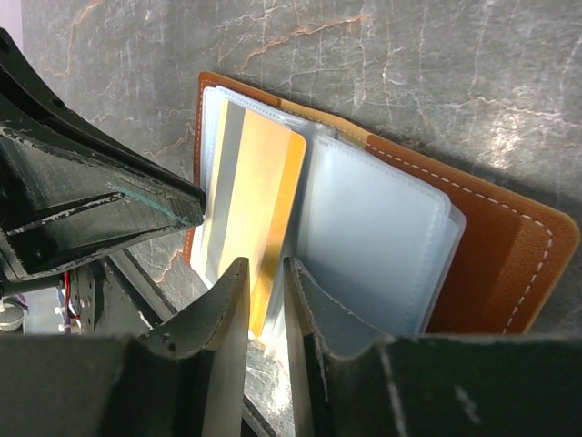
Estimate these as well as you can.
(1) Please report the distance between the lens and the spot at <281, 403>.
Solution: About 6.9 inches
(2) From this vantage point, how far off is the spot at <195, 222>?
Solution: About 7.0 inches
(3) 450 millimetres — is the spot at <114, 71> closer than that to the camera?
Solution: Yes
